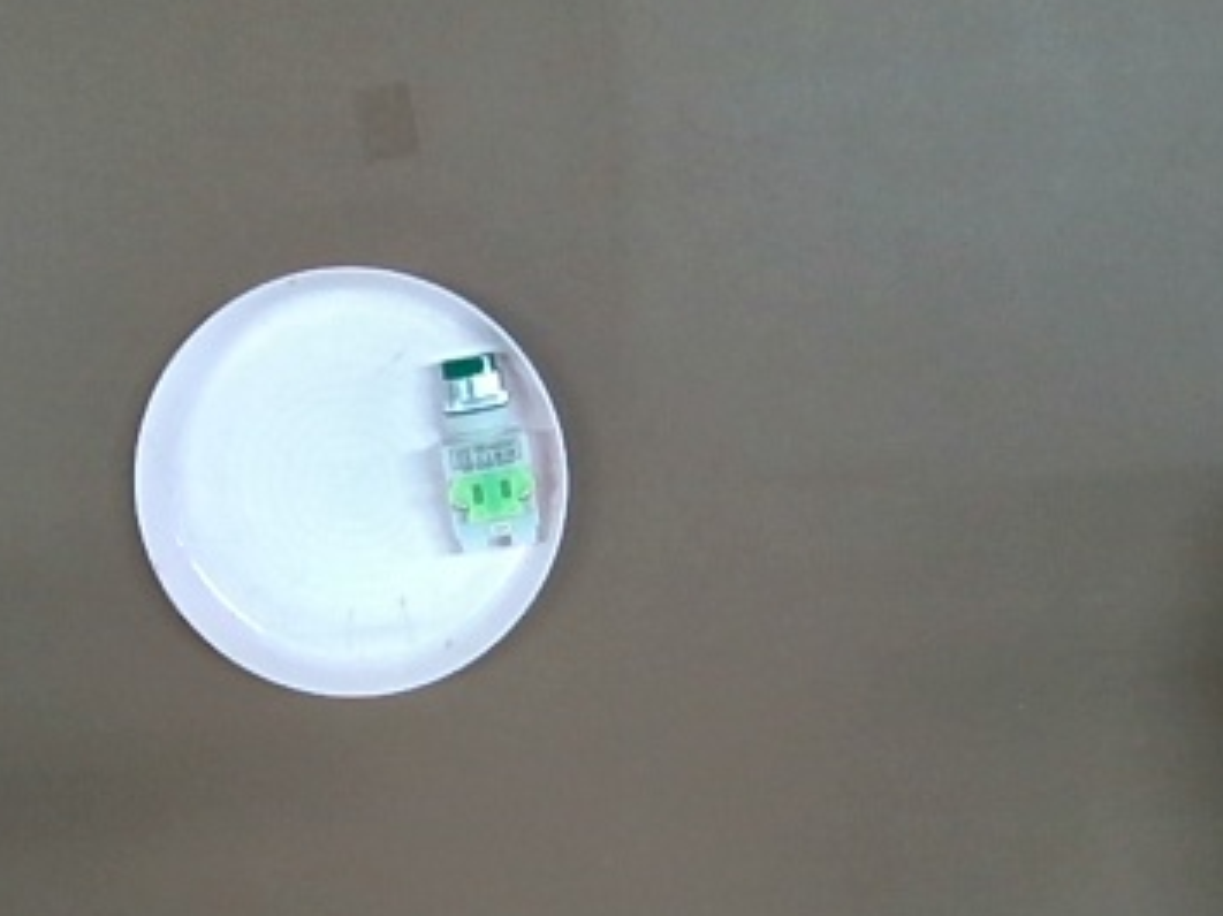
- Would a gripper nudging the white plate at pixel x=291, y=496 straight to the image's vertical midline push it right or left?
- Right.
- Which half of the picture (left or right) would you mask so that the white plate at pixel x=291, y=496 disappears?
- Left.
